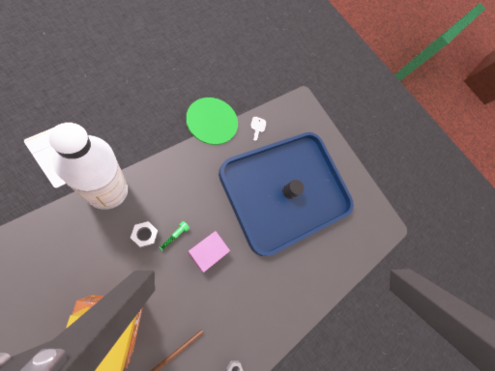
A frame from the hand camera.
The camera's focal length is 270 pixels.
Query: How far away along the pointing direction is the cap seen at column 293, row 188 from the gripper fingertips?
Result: Approximately 33.3 cm.
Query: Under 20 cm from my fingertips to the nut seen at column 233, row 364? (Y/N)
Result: N.
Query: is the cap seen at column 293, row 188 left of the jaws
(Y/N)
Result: N.
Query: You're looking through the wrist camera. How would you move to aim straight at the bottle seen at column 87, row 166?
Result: 17.1 cm left, 5.1 cm up.
